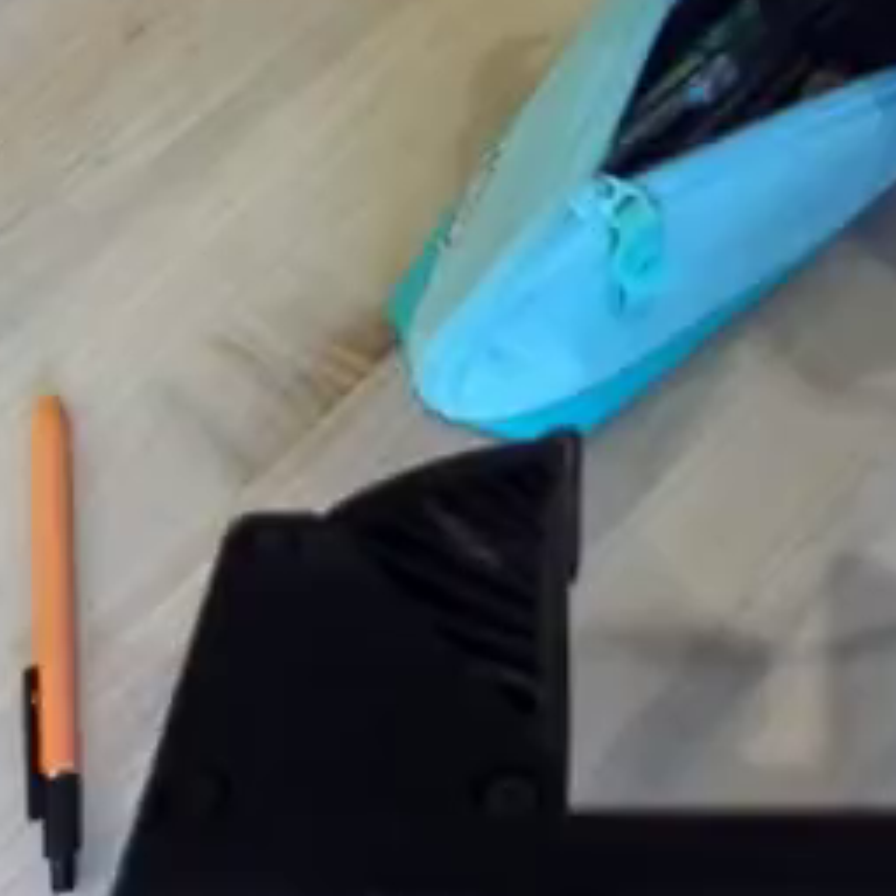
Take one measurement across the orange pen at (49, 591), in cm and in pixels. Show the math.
True size ≈ 14.6 cm
Edge pixels: (46, 397), (55, 890)
Size in pixels = √((55 - 46)² + (890 - 397)²) = 493 px
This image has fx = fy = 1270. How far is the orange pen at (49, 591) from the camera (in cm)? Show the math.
Distance from the camera = focal length × true size / size in pixels = 1270 × 14.6 / 493 = 37.6 cm
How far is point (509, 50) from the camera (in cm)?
45.5
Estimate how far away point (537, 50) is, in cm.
45.6
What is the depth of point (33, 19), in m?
0.441
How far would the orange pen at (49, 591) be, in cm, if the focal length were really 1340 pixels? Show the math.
Distance from the camera = focal length × true size / size in pixels = 1340 × 14.6 / 493 = 39.7 cm
